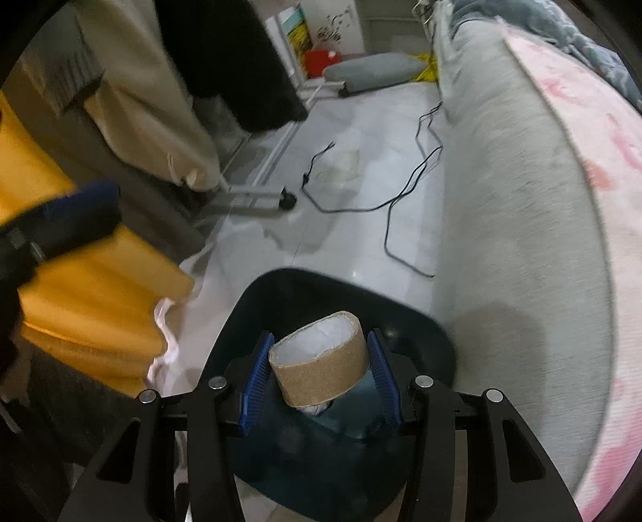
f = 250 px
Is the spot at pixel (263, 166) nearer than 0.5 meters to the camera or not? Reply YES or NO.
NO
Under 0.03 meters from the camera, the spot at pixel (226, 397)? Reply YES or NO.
NO
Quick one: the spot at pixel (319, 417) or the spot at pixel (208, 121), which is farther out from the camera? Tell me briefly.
Farther: the spot at pixel (208, 121)
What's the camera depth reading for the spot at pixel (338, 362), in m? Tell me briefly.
It's 0.094 meters away.
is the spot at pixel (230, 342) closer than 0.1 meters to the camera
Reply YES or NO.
NO
